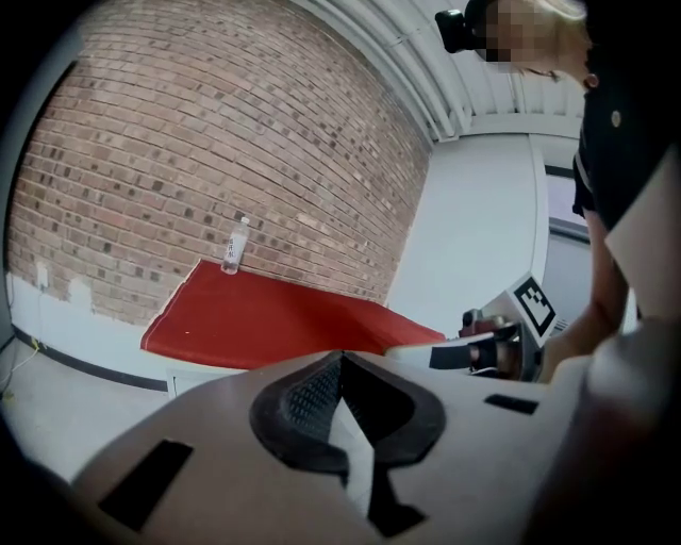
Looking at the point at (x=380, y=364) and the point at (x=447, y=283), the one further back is the point at (x=447, y=283).
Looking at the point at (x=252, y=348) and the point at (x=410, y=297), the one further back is the point at (x=410, y=297).
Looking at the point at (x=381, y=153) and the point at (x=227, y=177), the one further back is the point at (x=381, y=153).
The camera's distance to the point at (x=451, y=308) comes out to 43.2 inches.
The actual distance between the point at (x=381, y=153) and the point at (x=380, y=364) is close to 52.8 inches.
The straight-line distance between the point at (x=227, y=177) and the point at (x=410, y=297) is 59.9 inches.
